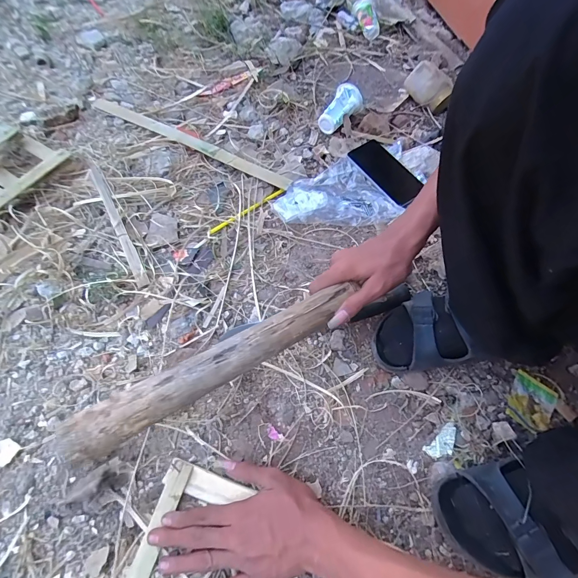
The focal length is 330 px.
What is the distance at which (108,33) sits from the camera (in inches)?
34.36

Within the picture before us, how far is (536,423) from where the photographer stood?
1.418 feet

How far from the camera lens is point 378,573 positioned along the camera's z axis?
0.259m

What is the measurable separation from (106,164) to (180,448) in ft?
1.740

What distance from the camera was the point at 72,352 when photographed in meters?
0.456

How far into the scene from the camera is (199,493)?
1.236 ft

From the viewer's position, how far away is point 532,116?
163 mm

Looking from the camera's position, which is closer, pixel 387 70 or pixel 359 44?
pixel 387 70

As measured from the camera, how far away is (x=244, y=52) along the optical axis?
85.6 centimetres

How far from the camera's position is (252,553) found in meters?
0.330

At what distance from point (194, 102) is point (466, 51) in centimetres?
75.3

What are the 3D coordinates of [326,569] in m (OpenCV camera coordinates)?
(0.035, 0.259, 0.303)

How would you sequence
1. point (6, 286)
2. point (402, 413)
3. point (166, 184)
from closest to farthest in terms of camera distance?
1. point (402, 413)
2. point (6, 286)
3. point (166, 184)

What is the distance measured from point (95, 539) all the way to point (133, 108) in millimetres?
794

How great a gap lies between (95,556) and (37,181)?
570 millimetres

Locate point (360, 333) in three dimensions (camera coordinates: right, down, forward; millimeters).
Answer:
(109, 68, 501)

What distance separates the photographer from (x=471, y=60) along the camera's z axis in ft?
0.650

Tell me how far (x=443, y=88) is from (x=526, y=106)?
70.8cm

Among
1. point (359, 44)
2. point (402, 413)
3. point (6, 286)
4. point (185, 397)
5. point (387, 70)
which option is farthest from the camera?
point (359, 44)

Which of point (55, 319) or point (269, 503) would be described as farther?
point (55, 319)

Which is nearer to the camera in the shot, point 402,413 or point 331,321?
point 331,321

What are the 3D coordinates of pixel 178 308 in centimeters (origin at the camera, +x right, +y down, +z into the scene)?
(-16.5, 3.0, 49.1)

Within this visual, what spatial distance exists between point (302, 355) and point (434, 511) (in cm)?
23.5
